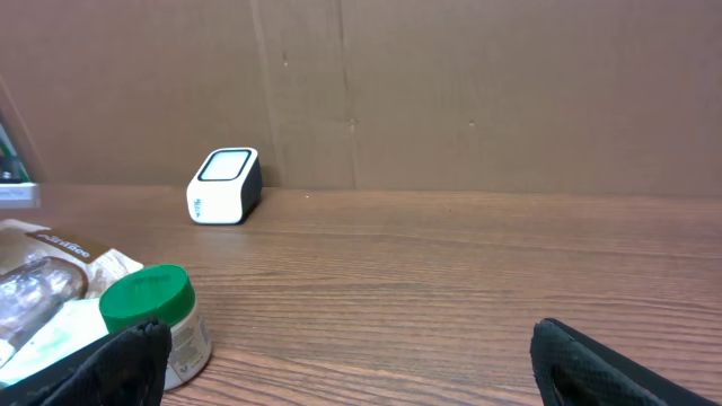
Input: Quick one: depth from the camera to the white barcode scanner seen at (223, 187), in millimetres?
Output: 549 mm.
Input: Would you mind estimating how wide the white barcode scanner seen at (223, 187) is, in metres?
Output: 0.111 m.
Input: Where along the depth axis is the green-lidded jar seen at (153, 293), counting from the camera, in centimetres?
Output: 28.5 cm.
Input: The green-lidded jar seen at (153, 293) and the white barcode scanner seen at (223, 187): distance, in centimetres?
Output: 28.3 cm.
